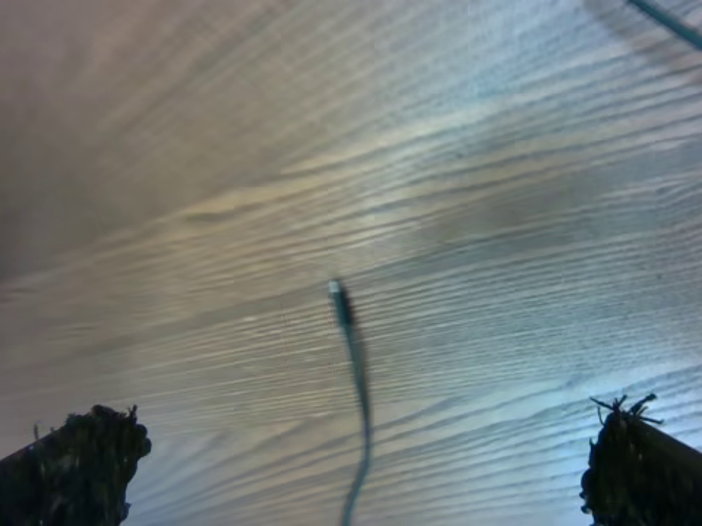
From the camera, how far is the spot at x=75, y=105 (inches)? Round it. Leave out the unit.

13

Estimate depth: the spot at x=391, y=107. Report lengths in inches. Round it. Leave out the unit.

10

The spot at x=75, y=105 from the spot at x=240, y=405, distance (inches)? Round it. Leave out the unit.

9

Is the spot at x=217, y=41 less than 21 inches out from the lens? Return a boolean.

True

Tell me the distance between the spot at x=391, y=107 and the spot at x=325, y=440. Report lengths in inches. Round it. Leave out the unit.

9

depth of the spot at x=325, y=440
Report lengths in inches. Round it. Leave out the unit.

13

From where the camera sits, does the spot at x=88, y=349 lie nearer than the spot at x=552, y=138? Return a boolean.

False

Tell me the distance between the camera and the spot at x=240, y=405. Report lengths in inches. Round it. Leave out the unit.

14

